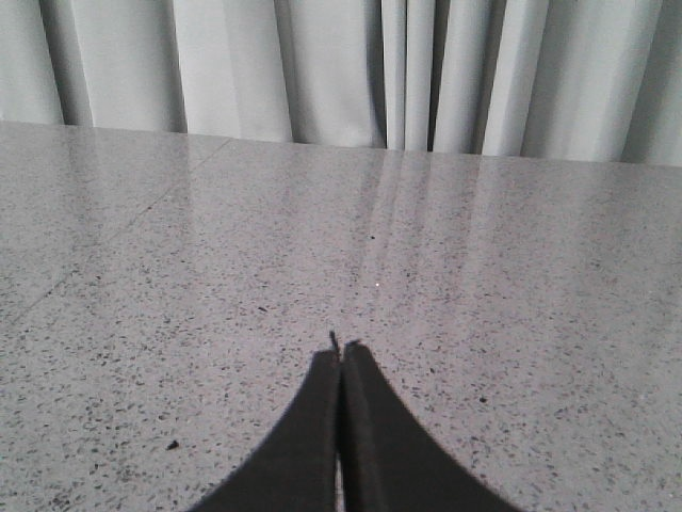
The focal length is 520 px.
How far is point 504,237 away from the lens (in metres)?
0.397

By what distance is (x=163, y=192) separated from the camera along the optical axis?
0.451 m

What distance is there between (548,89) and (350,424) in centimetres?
60.6

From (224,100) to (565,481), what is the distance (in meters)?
0.532

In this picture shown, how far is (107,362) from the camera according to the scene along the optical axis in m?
0.248

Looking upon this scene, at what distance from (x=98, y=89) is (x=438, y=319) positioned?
20.70 inches

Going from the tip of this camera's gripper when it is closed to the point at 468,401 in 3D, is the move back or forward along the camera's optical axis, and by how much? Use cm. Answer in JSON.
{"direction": "forward", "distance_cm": 11.7}

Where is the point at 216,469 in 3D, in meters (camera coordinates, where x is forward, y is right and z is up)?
(0.196, -0.048, -0.084)

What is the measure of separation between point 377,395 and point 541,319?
0.232m

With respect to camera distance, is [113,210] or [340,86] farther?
[340,86]

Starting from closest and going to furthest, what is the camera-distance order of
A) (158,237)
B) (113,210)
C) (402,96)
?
(158,237) → (113,210) → (402,96)

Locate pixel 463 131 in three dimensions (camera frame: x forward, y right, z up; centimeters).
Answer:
(62.0, 14.0, 13.4)

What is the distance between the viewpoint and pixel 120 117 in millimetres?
634

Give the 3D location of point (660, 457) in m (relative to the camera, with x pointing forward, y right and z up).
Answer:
(0.210, 0.126, -0.085)

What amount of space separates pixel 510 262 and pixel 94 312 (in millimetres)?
261

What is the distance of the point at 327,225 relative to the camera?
402 millimetres

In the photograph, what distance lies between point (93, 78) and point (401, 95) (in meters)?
0.360

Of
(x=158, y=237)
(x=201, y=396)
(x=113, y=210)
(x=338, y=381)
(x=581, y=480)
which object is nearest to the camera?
(x=338, y=381)

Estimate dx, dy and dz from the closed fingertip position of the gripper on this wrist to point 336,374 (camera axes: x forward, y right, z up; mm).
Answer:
(-19, -2, 7)

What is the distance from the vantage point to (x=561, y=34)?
579mm

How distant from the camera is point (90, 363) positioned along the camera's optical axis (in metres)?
0.247

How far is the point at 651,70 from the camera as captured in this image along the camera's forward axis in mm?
573

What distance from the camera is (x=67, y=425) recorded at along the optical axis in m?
0.212

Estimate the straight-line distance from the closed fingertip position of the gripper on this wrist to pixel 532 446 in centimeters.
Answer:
13.1

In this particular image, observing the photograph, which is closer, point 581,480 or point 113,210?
point 581,480

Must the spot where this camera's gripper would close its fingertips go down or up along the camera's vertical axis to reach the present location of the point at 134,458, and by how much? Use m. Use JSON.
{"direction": "down", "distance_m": 0.049}

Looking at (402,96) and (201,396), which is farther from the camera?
(402,96)
